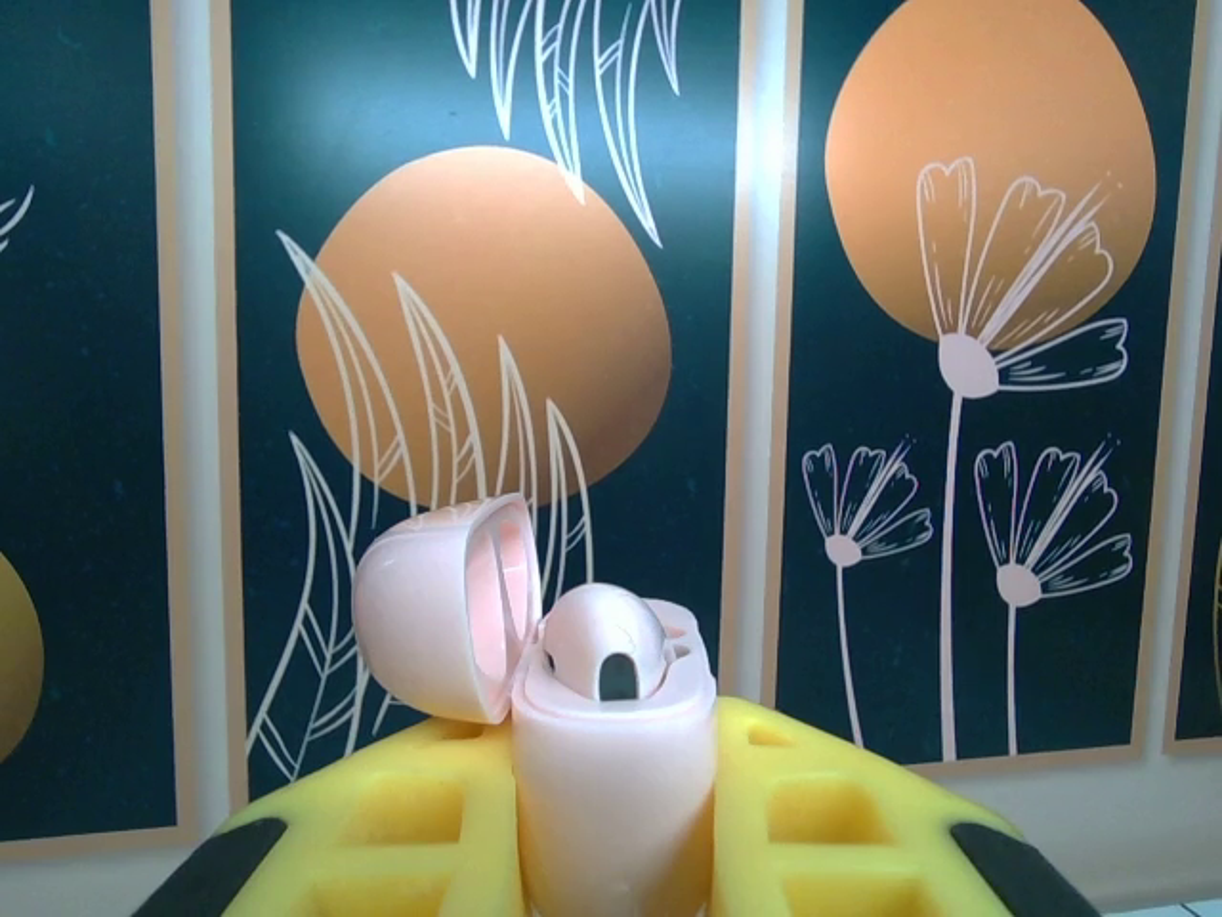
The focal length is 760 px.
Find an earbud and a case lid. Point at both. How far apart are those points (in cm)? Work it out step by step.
Earbud: at (604, 639), depth: about 7.0 cm
Case lid: at (447, 602), depth: about 7.2 cm
Gap across the image: about 1.5 cm
Depth gap = 7.2 - 7.0 = 0.2 cm
Straight-line distance = sqrt(gap across the image^2 + depth gap^2) = sqrt(1.5^2 + 0.2^2) = 1.5 cm
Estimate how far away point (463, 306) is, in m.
0.469
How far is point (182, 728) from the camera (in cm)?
46.1
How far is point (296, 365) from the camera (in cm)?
45.4
